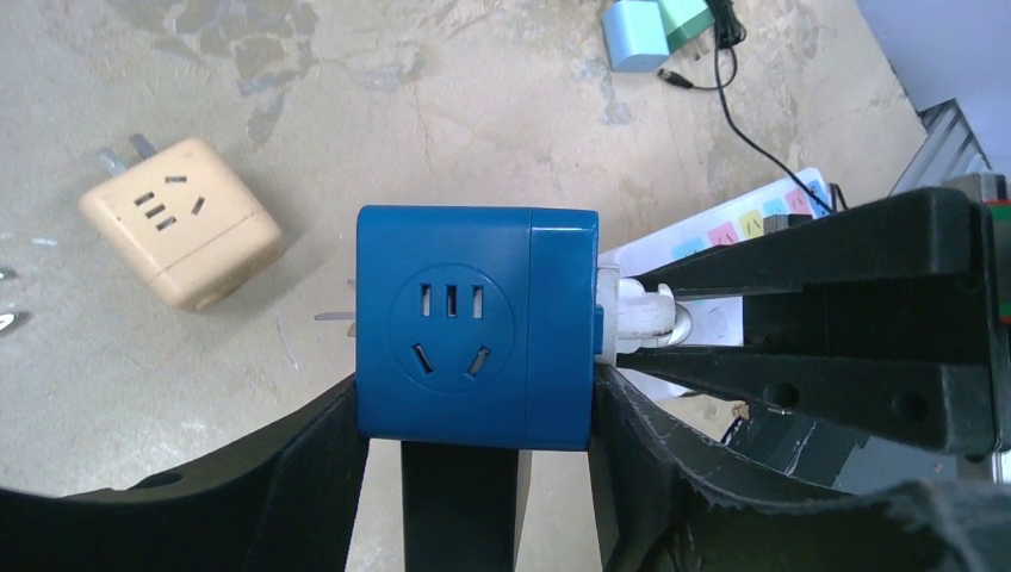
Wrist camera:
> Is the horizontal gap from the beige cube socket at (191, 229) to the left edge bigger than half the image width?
No.
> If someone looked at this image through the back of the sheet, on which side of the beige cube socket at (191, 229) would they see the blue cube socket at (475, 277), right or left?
Left.
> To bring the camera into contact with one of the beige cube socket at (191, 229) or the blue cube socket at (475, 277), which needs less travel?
The blue cube socket.
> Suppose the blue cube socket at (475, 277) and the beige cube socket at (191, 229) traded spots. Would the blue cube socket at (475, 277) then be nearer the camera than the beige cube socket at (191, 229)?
No.
